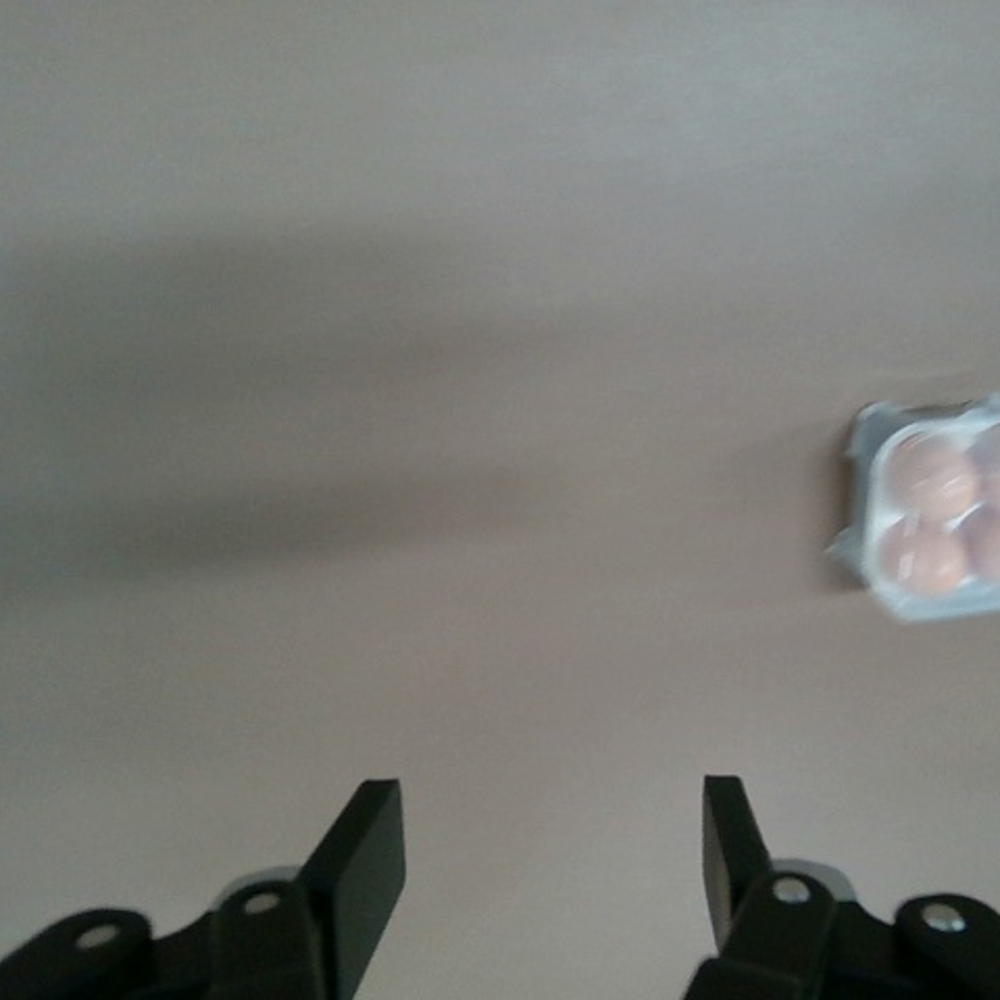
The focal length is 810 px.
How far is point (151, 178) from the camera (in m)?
0.324
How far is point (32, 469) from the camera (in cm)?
35.6
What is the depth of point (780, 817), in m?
0.529
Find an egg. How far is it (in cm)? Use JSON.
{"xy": [928, 469], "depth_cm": 39.1}
